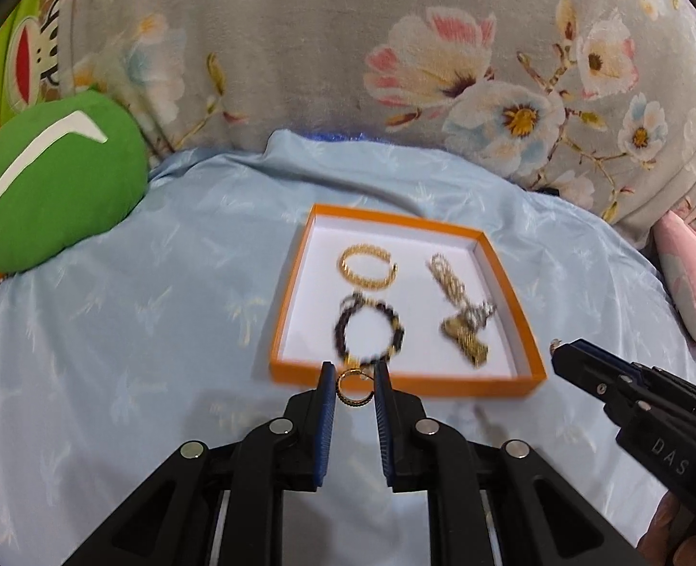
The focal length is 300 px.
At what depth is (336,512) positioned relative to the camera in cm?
13.2

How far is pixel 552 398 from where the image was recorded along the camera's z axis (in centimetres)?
20.2

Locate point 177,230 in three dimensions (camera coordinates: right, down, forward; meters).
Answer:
(-0.191, -0.060, 0.289)

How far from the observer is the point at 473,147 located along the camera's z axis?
0.432 m

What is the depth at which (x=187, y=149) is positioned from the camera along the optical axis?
0.409 metres

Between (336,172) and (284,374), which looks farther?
(336,172)

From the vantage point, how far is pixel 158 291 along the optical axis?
235 millimetres

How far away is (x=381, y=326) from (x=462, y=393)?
88mm

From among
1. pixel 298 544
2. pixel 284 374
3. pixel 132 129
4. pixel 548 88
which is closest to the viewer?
pixel 298 544

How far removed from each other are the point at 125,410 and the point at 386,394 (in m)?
0.187

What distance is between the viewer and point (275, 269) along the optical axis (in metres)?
0.277

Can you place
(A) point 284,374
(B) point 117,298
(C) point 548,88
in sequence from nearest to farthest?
(A) point 284,374, (B) point 117,298, (C) point 548,88

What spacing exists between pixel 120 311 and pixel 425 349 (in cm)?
27.4

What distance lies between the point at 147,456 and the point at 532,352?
0.299 metres

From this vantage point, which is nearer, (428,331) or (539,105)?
(428,331)

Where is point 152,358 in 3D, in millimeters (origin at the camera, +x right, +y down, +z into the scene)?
(-151, 57, 186)

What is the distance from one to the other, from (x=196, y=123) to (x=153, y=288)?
1.001 ft

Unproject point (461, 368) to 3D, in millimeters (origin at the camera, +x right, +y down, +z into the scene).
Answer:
(93, 69, 221)

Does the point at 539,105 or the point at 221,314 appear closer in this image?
the point at 221,314

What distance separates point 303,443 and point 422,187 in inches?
14.42

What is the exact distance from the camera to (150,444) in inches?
5.46

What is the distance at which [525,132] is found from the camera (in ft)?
1.272

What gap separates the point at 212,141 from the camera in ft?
1.349
